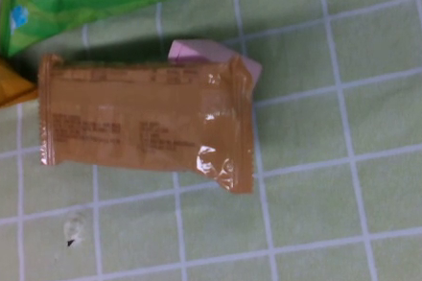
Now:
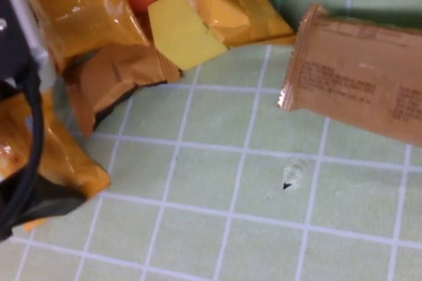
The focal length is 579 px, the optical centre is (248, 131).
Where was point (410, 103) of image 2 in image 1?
[152, 135]
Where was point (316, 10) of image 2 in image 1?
[50, 59]
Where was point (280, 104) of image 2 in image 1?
[44, 160]
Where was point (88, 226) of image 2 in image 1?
out of view
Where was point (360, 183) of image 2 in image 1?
[139, 218]
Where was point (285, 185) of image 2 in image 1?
[69, 242]
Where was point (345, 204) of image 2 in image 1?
[130, 243]
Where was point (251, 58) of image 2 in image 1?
[4, 121]
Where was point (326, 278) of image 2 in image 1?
out of view
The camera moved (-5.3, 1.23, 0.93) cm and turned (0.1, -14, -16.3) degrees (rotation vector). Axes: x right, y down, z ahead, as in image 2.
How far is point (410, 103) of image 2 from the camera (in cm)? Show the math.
Same point in image 1: (152, 135)
Lens distortion: small
Corrected for the turn = (152, 135) rotated by (-0.1, 14, 16.3) degrees = (295, 129)
Parallax in x = 295 - 410 = -115 px
Pixels from centre = 295 - 248 = 47 px
Depth = (focal length * move right - pixels from centre * move ahead) / parallax = (579 * (-5.3) - 47 * 0.93) / (-115) = (-3068.7 - 43.71) / (-115) = -3112.41 / (-115) = 27.1 cm
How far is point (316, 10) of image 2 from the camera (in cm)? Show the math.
Same point in image 1: (50, 59)
Lens distortion: small
Corrected for the turn = (50, 59) rotated by (-0.1, 14, 16.3) degrees = (223, 33)
Parallax in x = 223 - 316 = -93 px
Pixels from centre = 223 - 248 = -25 px
Depth = (focal length * move right - pixels from centre * move ahead) / parallax = (579 * (-5.3) - (-25) * 0.93) / (-93) = (-3068.7 - (-23.25)) / (-93) = -3045.45 / (-93) = 32.7 cm
